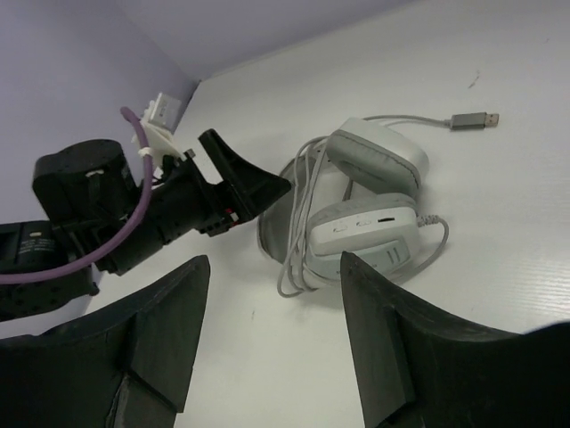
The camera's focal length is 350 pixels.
Can you tell how far the headphones @ 370,223 is from the camera? Tell me briefly. Answer: Looks like 29.9 centimeters.
Can you tell how far the surface at 385,101 is from the camera? Tell me briefly. Answer: Looks like 48.0 centimeters.
Can you tell how far the surface at 49,293 is from the camera? Tell me briefly. Answer: Looks like 29.2 centimeters.
Can you tell how far the surface at 378,27 is from the camera? Tell me briefly. Answer: Looks like 56.9 centimeters.
Can you tell how far the surface at 83,332 is from the camera? Tell me briefly. Answer: Looks like 7.2 centimeters.
Can you tell how far the surface at 384,279 is from the camera? Tell me briefly. Answer: Looks like 11.3 centimeters.
I'd like to know which is nearer the camera: the surface at 238,278 or the surface at 307,404. Answer in a sentence. Answer: The surface at 307,404 is nearer the lens.
